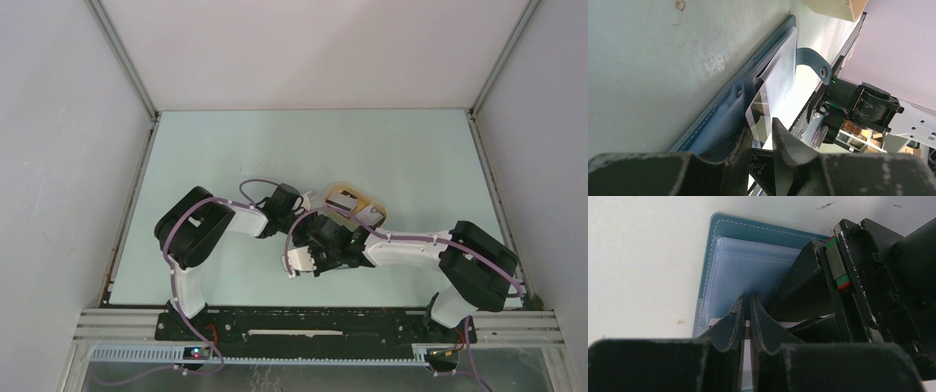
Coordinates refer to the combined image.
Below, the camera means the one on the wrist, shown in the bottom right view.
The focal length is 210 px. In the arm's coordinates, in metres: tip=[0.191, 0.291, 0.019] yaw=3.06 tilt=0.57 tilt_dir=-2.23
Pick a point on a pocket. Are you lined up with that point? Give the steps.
Pocket: pixel (755, 266)
Going straight down, the gripper lands at: (742, 293)
Error right in the picture ≈ 0.009 m
Error up in the picture ≈ 0.022 m
Picture right, in the arm's axes = (cos(yaw), sin(yaw)) = (cos(3.06), sin(3.06)) = (-0.997, 0.082)
Picture up, in the arm's axes = (-sin(yaw), cos(yaw)) = (-0.082, -0.997)
Move = error right · picture right + error up · picture up = 0.009 · (-0.997, 0.082) + 0.022 · (-0.082, -0.997) = (-0.011, -0.021) m
New position = tip + move = (0.191, 0.291) + (-0.011, -0.021) = (0.180, 0.270) m
Distance to move = √((-0.011)² + (-0.021)²) = 0.024 m
Lined up (within 0.02 m)? 0.024 ≥ 0.02, so no
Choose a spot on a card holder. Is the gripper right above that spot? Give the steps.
Card holder: pixel (735, 256)
Going straight down, the gripper lands at: (742, 293)
Error right in the picture ≈ -0.006 m
Error up in the picture ≈ 0.031 m
Picture right, in the arm's axes = (cos(yaw), sin(yaw)) = (cos(3.06), sin(3.06)) = (-0.997, 0.082)
Picture up, in the arm's axes = (-sin(yaw), cos(yaw)) = (-0.082, -0.997)
Move = error right · picture right + error up · picture up = -0.006 · (-0.997, 0.082) + 0.031 · (-0.082, -0.997) = (0.003, -0.031) m
New position = tip + move = (0.191, 0.291) + (0.003, -0.031) = (0.194, 0.260) m
Distance to move = √(0.003² + (-0.031)²) = 0.031 m
Lined up (within 0.02 m)? 0.031 ≥ 0.02, so no
